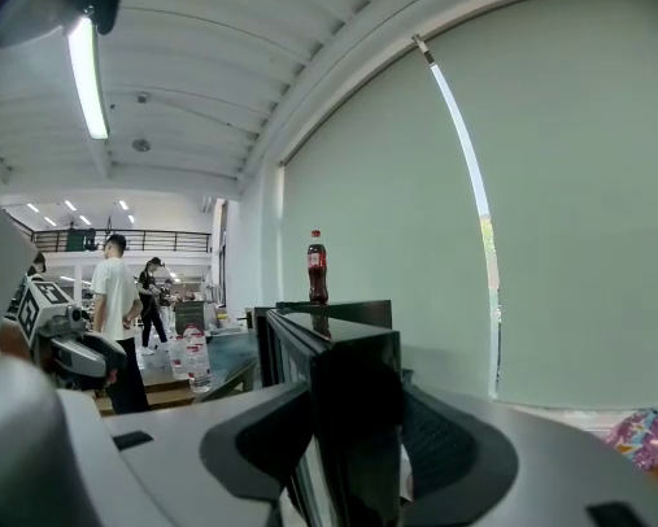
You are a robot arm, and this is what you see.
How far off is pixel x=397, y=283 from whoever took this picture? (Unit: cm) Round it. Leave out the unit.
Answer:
92
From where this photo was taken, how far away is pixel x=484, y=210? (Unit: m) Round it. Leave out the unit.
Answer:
0.60
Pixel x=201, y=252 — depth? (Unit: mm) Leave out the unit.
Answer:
6721
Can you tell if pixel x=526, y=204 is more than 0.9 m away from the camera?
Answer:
no
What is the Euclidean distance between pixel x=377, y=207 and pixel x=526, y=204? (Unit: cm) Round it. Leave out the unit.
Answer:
71
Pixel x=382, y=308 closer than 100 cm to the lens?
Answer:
yes
